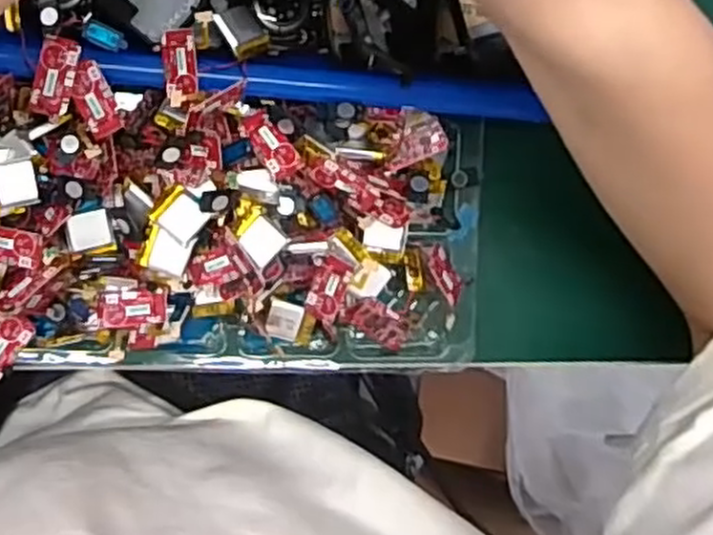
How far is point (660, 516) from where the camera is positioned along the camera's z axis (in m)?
0.308

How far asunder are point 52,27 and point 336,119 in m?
0.116

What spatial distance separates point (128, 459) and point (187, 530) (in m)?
0.051

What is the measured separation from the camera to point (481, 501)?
0.836 metres

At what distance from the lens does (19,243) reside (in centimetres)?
26.7

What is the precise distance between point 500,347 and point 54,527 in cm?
22.0

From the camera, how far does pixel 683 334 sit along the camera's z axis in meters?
0.366

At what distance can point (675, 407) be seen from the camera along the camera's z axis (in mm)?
338

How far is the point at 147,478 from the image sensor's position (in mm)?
318

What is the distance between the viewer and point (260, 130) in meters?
0.295

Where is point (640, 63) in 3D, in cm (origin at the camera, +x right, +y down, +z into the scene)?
(7.3, -5.6, 21.8)

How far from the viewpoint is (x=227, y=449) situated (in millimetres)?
360

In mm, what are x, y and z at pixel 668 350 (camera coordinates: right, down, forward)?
(126, 31, 370)

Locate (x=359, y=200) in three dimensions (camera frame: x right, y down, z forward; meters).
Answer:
(-0.001, -0.028, 0.305)

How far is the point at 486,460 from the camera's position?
2.807 feet
